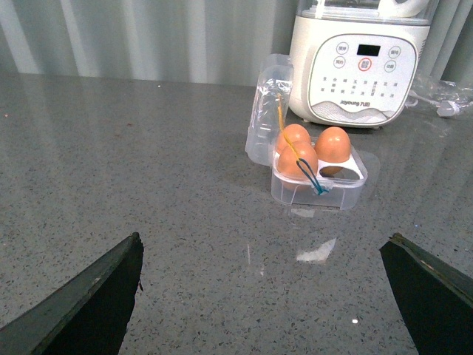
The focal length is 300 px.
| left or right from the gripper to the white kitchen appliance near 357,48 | right |
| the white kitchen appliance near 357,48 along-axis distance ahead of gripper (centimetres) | 39 |
